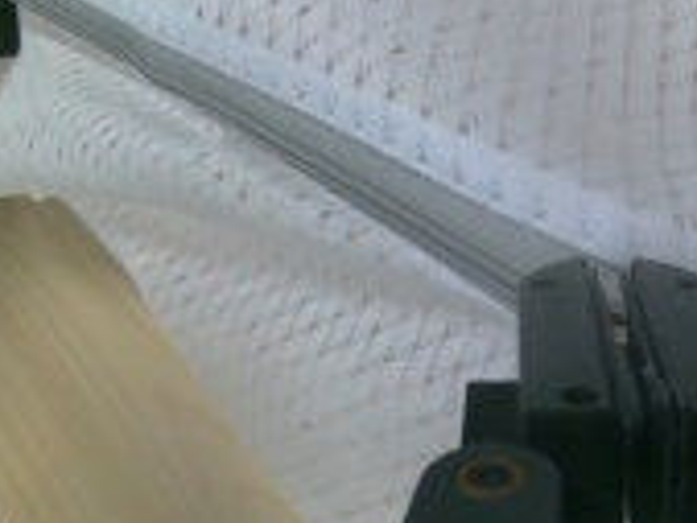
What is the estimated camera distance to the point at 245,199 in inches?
7.81

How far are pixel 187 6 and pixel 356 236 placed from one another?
6.5cm

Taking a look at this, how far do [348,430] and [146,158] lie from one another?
0.079 m

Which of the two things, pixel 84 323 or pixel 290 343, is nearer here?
pixel 290 343

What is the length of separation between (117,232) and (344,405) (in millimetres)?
81

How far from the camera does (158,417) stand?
26.1 cm

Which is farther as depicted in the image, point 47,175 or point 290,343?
point 47,175

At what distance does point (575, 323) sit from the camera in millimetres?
88

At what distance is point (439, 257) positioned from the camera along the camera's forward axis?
0.161 metres

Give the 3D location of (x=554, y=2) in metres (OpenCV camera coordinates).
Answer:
(0.041, -0.052, 0.174)

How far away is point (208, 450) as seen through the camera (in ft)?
0.789

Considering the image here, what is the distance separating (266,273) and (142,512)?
0.291ft

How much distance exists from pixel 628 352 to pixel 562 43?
97mm

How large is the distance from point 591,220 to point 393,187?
4.6 cm

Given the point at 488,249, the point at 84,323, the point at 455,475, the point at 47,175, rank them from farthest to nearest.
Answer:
the point at 84,323 → the point at 47,175 → the point at 488,249 → the point at 455,475

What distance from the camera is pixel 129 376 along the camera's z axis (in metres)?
0.278

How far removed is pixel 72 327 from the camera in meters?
0.311

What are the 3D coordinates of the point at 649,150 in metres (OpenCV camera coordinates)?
(0.054, -0.020, 0.155)

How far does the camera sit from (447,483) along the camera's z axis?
0.069 metres

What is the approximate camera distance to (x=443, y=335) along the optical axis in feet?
0.569

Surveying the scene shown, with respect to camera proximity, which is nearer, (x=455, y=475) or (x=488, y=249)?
(x=455, y=475)

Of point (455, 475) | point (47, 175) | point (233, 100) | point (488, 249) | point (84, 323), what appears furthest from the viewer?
point (84, 323)

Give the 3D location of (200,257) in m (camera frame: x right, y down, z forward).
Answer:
(-0.033, -0.001, 0.219)
